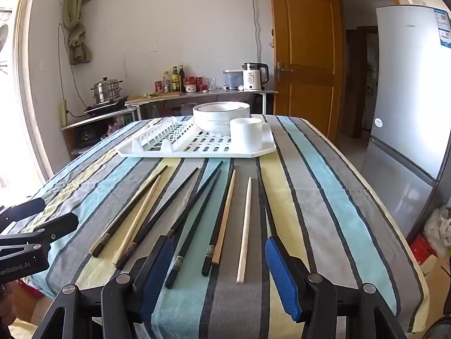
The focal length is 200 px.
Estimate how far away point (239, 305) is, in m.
0.153
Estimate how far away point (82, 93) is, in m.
1.504
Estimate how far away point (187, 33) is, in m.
1.400
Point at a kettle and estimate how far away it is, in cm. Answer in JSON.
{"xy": [251, 75], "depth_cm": 131.1}
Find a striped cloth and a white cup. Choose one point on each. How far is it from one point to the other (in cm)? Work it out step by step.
Striped cloth: pixel (331, 220), depth ≈ 23.6 cm
White cup: pixel (244, 129), depth ≈ 37.2 cm
Offset in the image plane ≈ 19.1 cm
Depth offset = 37.2 - 23.6 = 13.6 cm
Straight-line distance = √(offset in the image plane² + depth offset²) = √(19.1² + 13.6²) = 23.4 cm
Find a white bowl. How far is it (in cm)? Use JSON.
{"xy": [213, 118], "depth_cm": 45.6}
